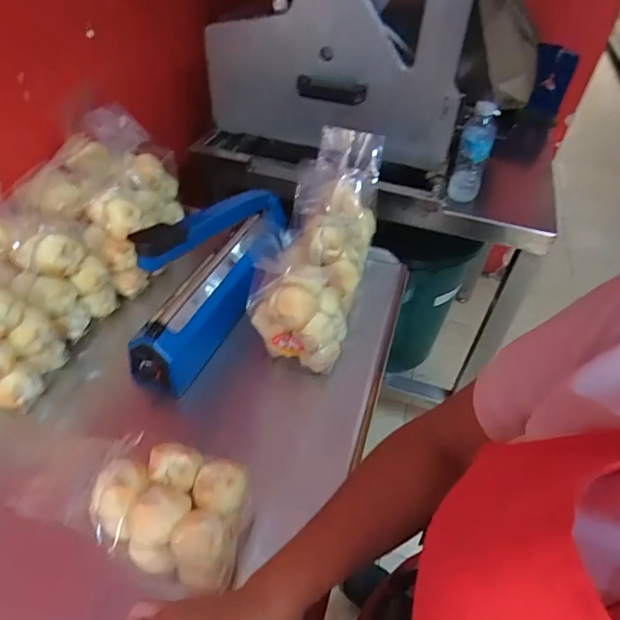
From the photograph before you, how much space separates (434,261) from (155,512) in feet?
2.989

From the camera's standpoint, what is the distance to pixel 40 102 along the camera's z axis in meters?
1.028

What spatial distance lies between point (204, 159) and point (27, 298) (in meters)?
0.518

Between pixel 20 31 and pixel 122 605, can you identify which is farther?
pixel 20 31

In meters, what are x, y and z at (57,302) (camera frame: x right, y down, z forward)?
(-0.322, -0.009, 0.599)

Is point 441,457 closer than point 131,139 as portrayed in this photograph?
Yes

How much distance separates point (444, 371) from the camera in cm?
186.1

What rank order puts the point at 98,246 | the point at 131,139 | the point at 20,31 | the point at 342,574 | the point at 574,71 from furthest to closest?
the point at 574,71, the point at 20,31, the point at 131,139, the point at 98,246, the point at 342,574

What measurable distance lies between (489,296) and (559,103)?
31.73 inches

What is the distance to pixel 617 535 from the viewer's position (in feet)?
0.621

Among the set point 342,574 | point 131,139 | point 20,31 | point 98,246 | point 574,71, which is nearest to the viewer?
point 342,574

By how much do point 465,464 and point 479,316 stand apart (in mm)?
1503

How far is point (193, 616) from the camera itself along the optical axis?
331mm

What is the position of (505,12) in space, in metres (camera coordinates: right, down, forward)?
(0.321, -0.488, 0.770)

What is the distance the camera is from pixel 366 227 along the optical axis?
0.708 meters

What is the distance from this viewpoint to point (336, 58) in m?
0.859

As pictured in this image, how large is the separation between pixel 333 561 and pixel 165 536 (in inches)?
6.01

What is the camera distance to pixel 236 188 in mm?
1080

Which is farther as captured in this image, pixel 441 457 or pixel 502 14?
pixel 502 14

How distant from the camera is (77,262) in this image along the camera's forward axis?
618 mm

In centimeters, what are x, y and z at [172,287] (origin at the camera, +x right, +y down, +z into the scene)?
(-21.8, -3.6, 74.5)

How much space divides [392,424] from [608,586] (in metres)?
1.208

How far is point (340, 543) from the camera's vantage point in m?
0.383
